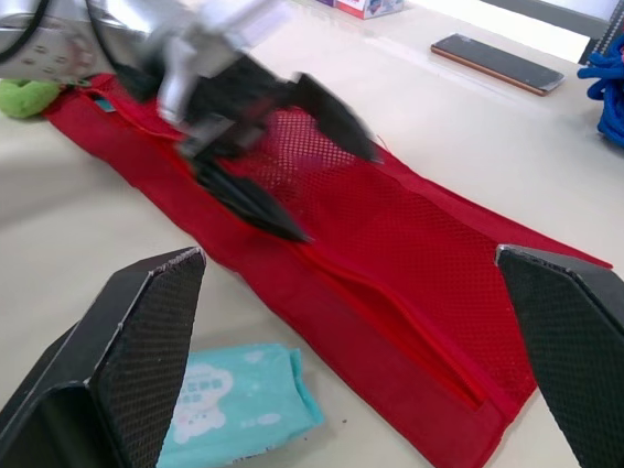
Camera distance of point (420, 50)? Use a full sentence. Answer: From the viewpoint of this photo, point (420, 50) is 569 millimeters away.
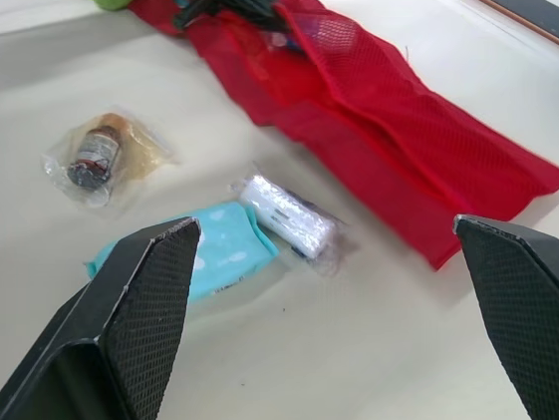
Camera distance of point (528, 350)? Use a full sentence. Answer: From the viewpoint of this photo, point (528, 350) is 72 millimeters away.
